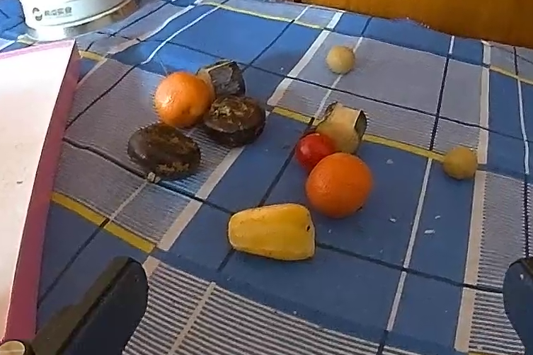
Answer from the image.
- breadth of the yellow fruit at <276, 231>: 2.8 cm
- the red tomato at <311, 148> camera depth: 28.9 cm
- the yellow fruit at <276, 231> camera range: 22.5 cm
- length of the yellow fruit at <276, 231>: 4.6 cm
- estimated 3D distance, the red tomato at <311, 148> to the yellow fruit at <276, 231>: 7.8 cm
